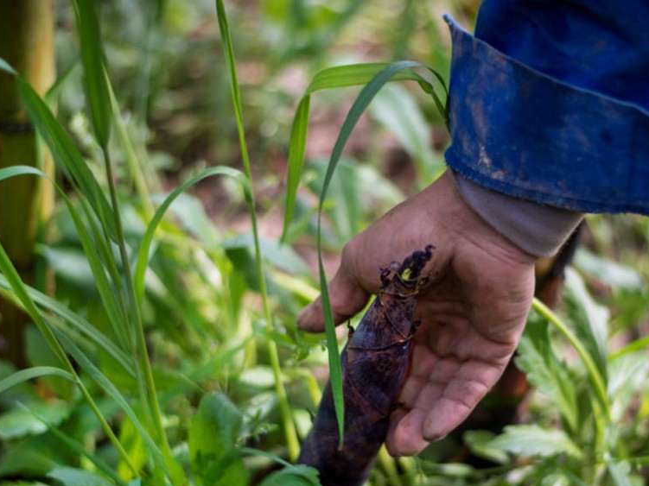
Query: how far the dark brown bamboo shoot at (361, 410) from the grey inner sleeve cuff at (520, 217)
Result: 13.3 cm
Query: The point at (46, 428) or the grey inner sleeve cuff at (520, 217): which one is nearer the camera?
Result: The grey inner sleeve cuff at (520, 217)
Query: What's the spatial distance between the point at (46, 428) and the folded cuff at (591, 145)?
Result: 35.8 cm
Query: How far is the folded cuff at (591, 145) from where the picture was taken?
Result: 53.6 cm
